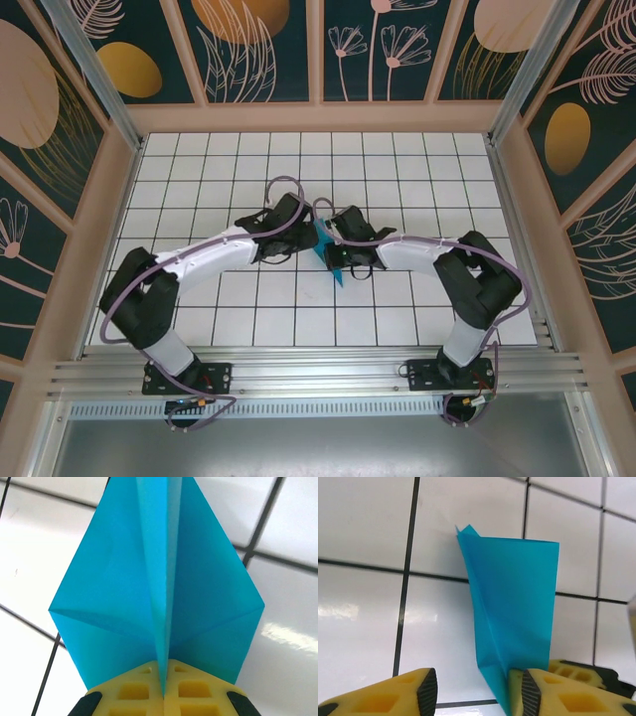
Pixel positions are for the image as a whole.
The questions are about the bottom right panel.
How far off is the spot at column 386, row 514 from whoever took this picture?
16.6 centimeters
Which has the lower depth value, the spot at column 397, row 621 or the spot at column 433, row 688?
the spot at column 433, row 688
depth from camera for the spot at column 368, row 648
16.1 centimeters
Please tell me the depth of the spot at column 432, row 497 as seen from the camera.
18.0 centimeters
Find the depth of the spot at column 603, row 678.
14.3 centimeters
Let me know the depth of the spot at column 343, row 636.
15.5 centimeters
